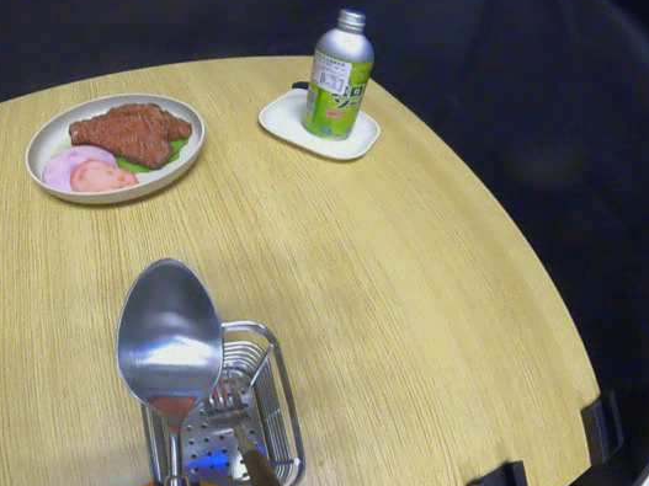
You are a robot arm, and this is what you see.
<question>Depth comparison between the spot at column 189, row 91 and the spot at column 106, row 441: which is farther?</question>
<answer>spot at column 189, row 91</answer>
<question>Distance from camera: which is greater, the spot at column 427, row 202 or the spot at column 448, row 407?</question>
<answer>spot at column 427, row 202</answer>
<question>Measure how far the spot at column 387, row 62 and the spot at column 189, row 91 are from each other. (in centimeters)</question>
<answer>46.5</answer>
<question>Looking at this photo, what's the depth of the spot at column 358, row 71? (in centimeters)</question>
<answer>40.7</answer>
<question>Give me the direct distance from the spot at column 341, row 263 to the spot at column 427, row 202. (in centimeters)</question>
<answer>16.1</answer>
